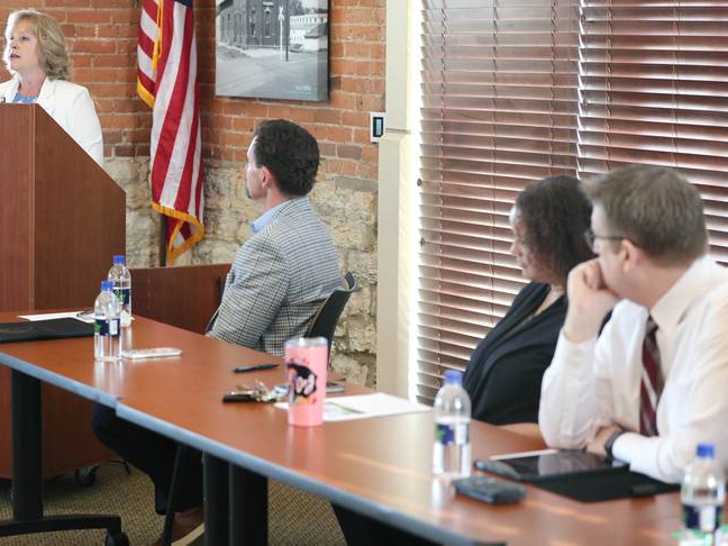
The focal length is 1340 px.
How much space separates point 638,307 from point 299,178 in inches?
67.3

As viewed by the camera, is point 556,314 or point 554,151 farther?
point 554,151

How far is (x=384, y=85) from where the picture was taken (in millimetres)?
5515

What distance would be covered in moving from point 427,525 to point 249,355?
5.10ft

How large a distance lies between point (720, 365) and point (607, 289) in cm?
35

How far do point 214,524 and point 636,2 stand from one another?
7.57 feet

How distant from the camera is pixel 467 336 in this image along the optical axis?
5296 mm

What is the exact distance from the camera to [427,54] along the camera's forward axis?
5318 millimetres

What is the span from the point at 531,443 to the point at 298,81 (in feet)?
11.0

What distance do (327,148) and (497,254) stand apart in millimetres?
1064

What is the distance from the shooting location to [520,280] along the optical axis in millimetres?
5017

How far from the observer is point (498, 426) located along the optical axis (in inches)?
122

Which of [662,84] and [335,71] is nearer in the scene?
[662,84]

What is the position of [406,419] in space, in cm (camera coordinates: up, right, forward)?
(-32, 9, 296)

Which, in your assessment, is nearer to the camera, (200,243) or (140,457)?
(140,457)

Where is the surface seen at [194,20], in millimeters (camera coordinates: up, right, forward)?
(1228, -823, 6526)

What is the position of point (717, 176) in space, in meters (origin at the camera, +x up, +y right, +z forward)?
(0.30, 1.12, 4.22)

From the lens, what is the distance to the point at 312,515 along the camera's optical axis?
4.76 m

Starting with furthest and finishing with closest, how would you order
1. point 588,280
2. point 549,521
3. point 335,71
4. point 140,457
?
point 335,71 → point 140,457 → point 588,280 → point 549,521

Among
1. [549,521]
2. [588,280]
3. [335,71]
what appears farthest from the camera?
[335,71]

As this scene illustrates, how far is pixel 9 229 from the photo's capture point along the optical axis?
4.64m

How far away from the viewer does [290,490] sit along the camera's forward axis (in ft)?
16.5

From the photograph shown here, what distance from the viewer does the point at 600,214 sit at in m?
2.65
